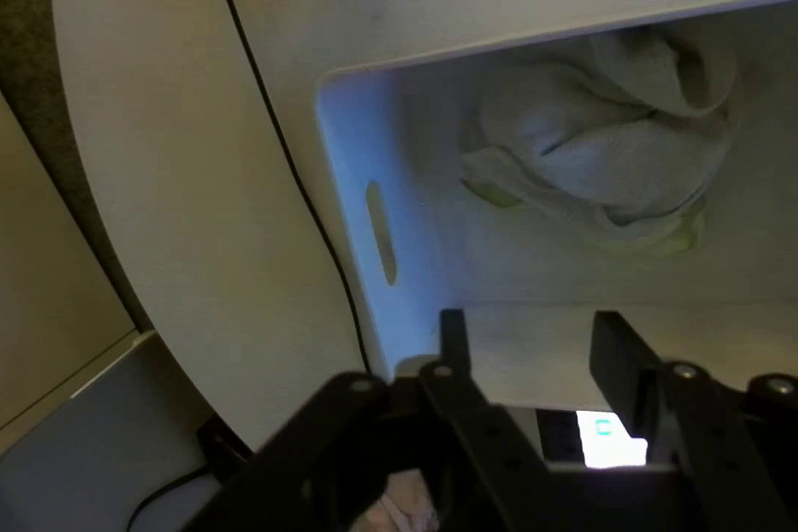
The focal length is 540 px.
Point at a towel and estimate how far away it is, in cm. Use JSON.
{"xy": [605, 126], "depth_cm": 40.9}
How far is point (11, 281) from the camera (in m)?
1.502
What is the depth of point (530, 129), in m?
0.415
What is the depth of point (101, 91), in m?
0.645
